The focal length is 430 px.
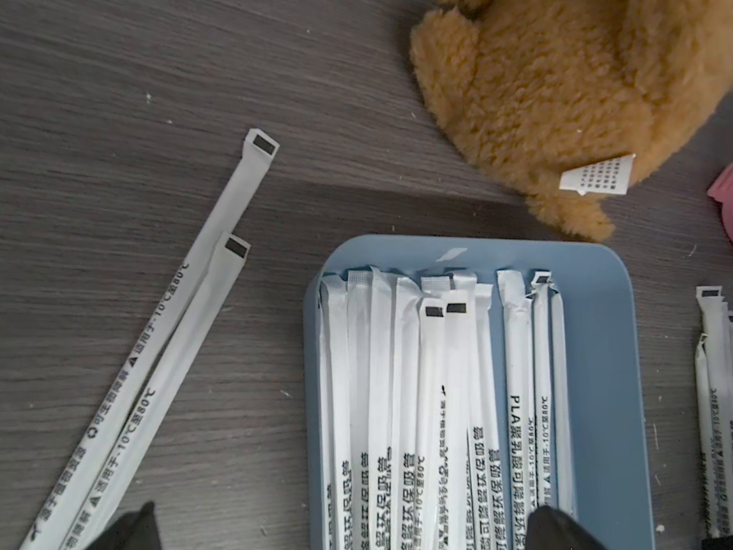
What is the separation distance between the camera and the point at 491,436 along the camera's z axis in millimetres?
234

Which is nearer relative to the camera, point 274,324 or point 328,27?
point 274,324

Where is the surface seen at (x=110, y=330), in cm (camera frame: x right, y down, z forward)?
(-10.7, 2.2, 17.1)

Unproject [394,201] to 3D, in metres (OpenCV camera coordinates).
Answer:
(0.015, -0.037, 0.241)

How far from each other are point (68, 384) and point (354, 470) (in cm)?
12.8

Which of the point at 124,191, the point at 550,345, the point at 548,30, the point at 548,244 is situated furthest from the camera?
the point at 550,345

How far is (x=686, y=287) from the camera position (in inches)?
13.60

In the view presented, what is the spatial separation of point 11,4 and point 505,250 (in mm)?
243

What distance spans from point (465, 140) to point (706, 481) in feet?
0.986

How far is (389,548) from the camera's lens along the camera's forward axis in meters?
0.201

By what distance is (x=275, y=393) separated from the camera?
0.649ft

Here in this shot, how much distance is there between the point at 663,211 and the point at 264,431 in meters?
0.329

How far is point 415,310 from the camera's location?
22.5 centimetres

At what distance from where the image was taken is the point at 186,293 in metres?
0.184

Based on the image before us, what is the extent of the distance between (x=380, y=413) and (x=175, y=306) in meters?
0.106

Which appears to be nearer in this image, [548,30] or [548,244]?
[548,30]

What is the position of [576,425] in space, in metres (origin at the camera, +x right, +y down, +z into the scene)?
(0.124, 0.085, 0.262)

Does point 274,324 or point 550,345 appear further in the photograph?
point 550,345

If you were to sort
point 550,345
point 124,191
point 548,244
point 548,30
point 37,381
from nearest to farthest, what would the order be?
point 37,381 < point 124,191 < point 548,30 < point 548,244 < point 550,345

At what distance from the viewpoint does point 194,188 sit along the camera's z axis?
19.4cm

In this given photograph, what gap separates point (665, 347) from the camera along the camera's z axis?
12.86 inches

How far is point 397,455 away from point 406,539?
1.41 inches

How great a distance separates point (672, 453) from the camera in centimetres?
31.6
